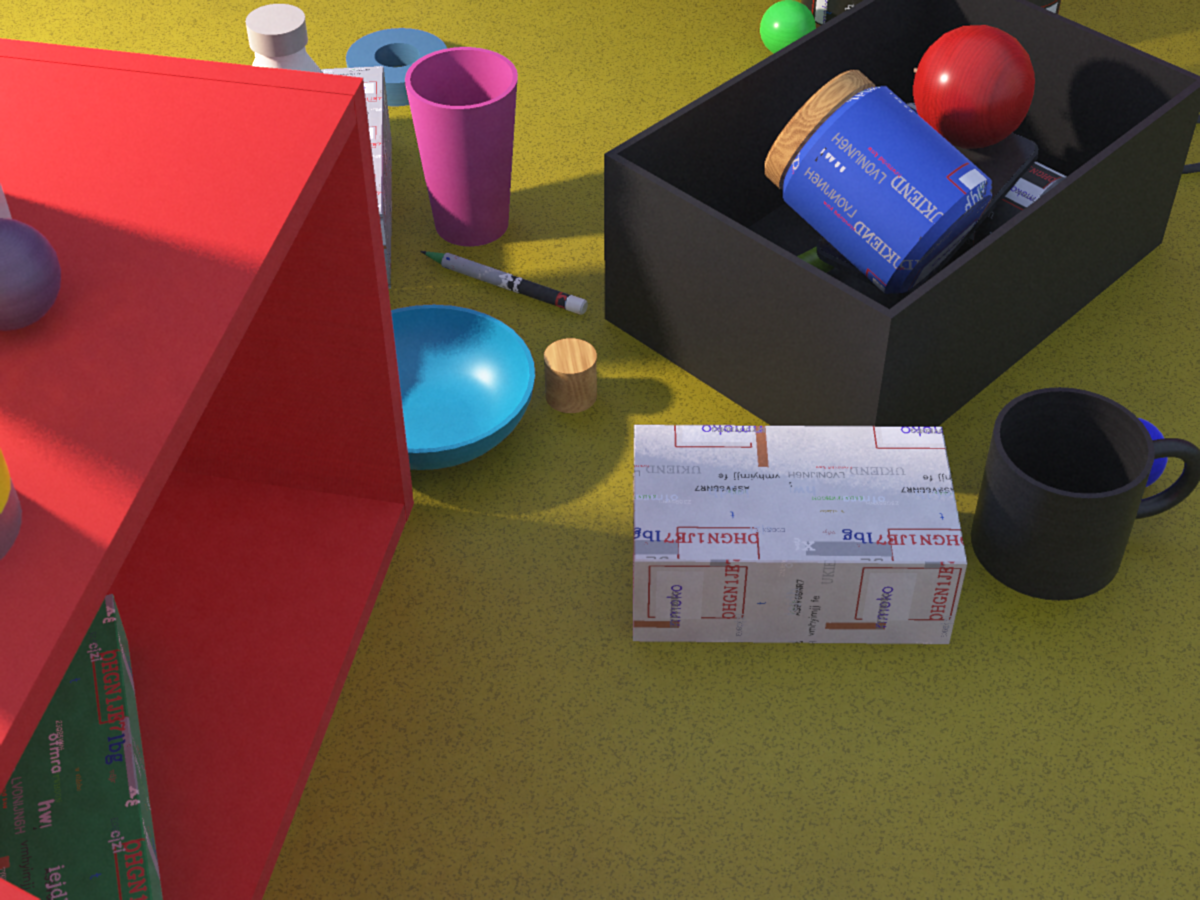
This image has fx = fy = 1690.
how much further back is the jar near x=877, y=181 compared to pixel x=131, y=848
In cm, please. approximately 19.0 cm
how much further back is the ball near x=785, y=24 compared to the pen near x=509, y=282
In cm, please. approximately 16.3 cm
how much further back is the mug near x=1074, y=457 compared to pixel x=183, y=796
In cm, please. approximately 12.5 cm
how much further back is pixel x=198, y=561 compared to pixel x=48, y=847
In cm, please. approximately 16.2 cm
